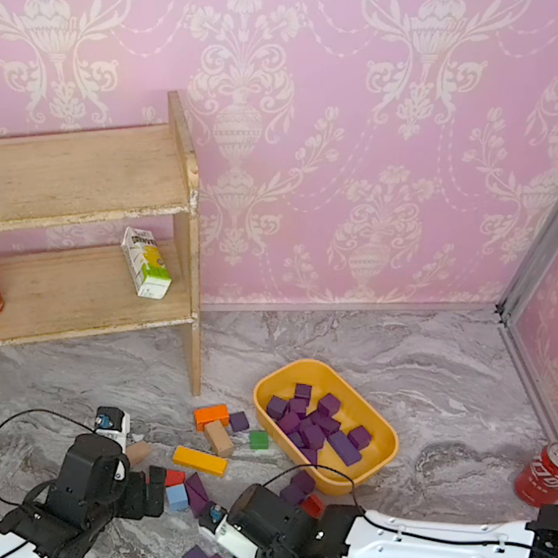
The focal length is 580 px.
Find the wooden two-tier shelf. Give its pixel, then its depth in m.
(55, 293), 0.960 m
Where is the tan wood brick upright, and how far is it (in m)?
(217, 433), 1.011 m
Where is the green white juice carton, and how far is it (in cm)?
(149, 271), 91.2 cm
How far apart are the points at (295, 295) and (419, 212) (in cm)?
29.1
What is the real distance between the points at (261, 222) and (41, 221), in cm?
48.3
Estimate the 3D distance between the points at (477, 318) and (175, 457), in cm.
71.0
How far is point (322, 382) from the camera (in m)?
1.053
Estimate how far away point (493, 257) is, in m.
1.168
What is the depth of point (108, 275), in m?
0.994
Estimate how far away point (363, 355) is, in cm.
115.3
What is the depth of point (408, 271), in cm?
119.0
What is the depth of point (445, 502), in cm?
95.7
